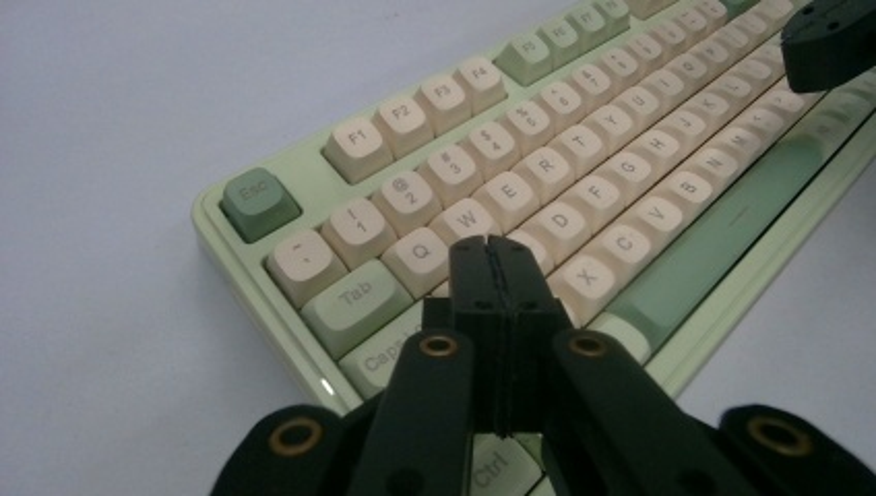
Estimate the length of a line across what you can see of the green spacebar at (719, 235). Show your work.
Actual size ≈ 1.7 cm
Edges: (701, 217), (739, 255)
Size in the image = √((739 - 701)² + (255 - 217)²) = 54 px
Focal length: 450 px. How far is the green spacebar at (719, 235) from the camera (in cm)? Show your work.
Depth = focal length × actual size / size in the image = 450 × 1.7 / 54 = 14.2 cm
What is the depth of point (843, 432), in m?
0.14
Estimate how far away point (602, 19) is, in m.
0.20
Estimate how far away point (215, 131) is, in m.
0.20
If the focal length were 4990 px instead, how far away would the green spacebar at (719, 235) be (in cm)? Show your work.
Depth = focal length × actual size / size in the image = 4990 × 1.7 / 54 = 157.1 cm
